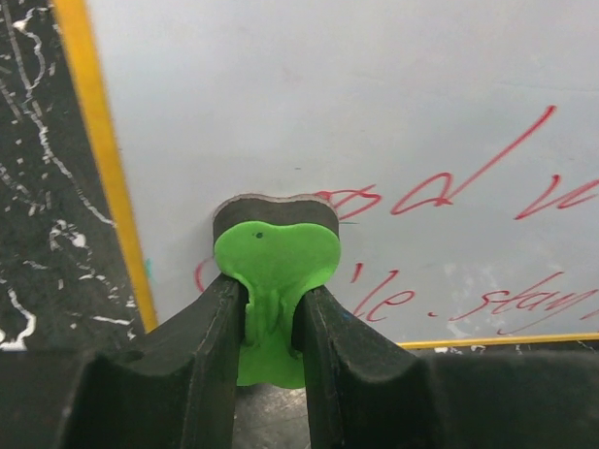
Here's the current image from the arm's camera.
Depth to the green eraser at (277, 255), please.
11.7 centimeters, roughly.
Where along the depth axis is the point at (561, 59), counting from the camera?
Somewhere near 10.2 centimeters.
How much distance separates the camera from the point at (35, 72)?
The camera is 22.0 centimeters from the point at (35, 72).
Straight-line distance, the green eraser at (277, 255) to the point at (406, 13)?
I get 6.6 centimeters.
